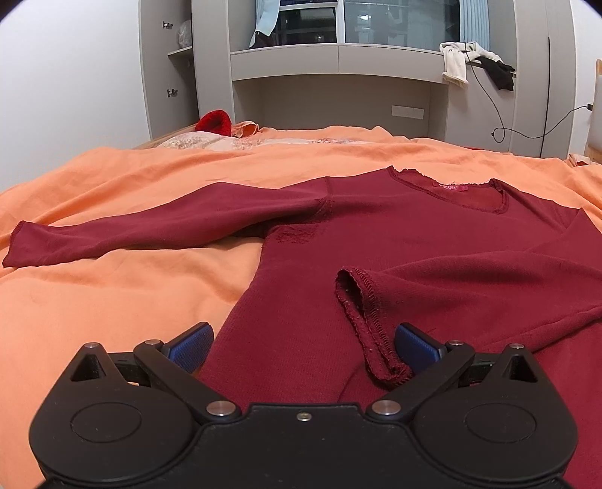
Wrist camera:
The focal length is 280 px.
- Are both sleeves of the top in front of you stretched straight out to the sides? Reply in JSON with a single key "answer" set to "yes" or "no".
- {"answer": "no"}
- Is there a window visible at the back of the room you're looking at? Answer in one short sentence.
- Yes, there is a window at the back of the room.
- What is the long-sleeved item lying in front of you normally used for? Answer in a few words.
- Wearing on the upper body
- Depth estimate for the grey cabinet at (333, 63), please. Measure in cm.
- 130.8 centimetres
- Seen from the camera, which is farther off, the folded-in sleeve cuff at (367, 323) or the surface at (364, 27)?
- the surface at (364, 27)
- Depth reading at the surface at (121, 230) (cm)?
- 26.1 centimetres
